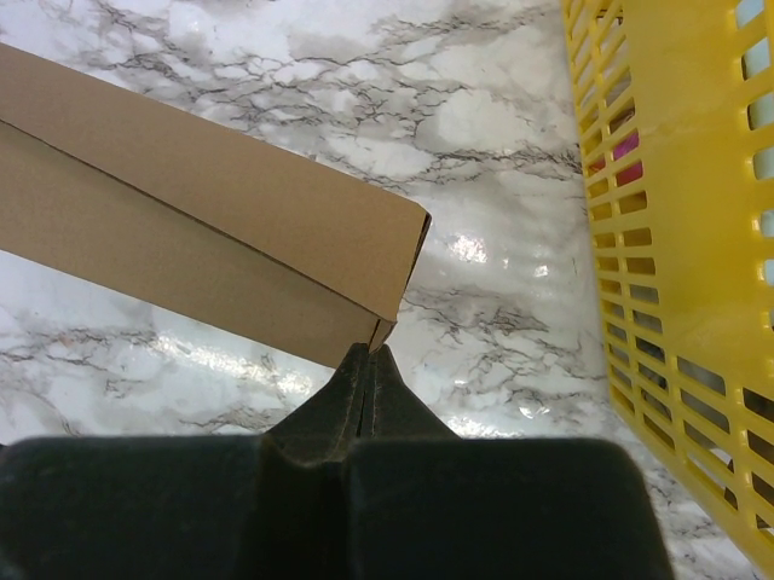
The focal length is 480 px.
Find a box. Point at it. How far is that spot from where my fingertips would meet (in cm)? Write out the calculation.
Where the fingertips would meet: pixel (370, 355), depth ≈ 14.9 cm
Box: pixel (206, 231), depth ≈ 16.3 cm
Ahead = object depth − fingertip depth = 16.3 − 14.9 = 1.4 cm
Right of the fingertips ≈ -5.7 cm
Down from the fingertips ≈ -4.1 cm
Distance = √(ahead² + right² + down²) = √(1.4² + (-5.7)² + (-4.1)²) = 7.2 cm
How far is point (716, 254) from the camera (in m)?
0.172
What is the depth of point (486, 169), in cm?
33.6
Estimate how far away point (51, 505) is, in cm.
3.1
